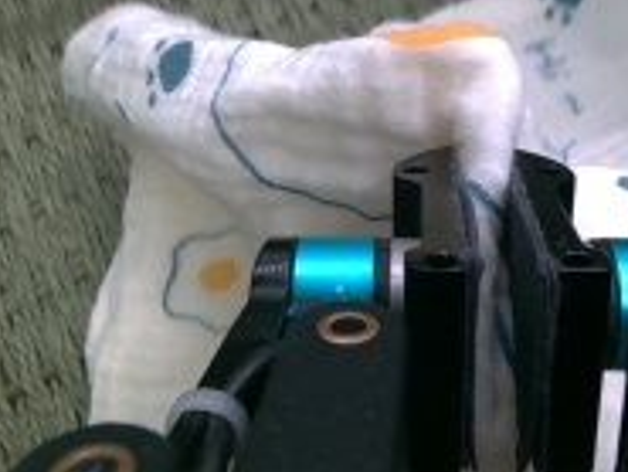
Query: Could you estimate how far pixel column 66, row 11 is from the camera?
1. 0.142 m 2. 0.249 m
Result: 2
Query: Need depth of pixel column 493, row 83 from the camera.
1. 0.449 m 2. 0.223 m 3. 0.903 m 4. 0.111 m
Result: 4
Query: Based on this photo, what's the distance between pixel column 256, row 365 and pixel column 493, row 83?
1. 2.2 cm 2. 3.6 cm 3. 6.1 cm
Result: 3
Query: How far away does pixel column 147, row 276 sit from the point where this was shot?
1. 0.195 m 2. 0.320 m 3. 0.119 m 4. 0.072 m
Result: 1
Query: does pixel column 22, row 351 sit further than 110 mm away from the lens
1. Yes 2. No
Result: 1
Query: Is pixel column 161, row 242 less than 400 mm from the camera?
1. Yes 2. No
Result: 1
